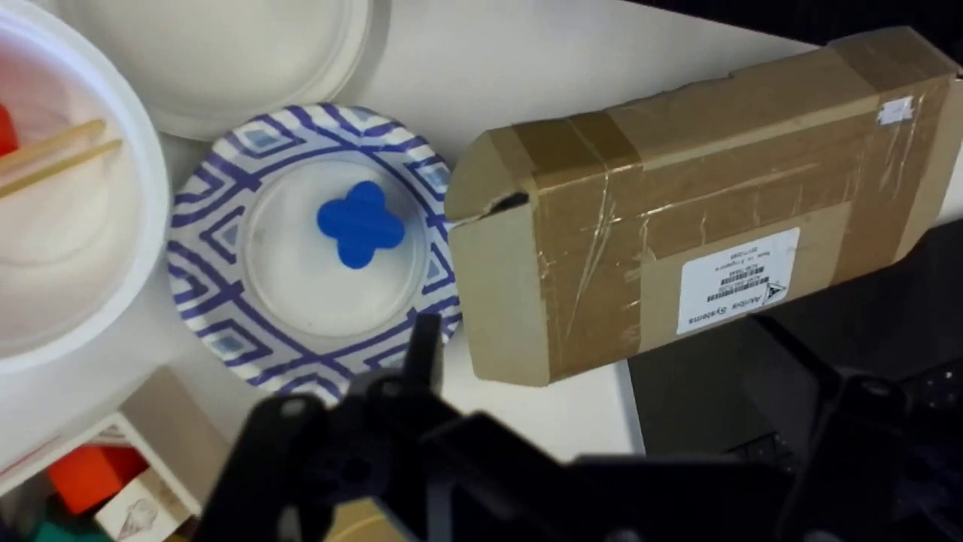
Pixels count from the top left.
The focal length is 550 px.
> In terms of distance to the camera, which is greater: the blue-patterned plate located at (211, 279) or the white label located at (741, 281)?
white label
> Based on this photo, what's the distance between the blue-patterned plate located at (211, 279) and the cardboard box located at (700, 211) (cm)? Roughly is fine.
25
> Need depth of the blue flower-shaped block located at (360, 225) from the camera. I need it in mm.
278
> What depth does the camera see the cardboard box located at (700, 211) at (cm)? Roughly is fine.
28
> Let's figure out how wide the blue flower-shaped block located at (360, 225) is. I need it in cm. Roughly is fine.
3
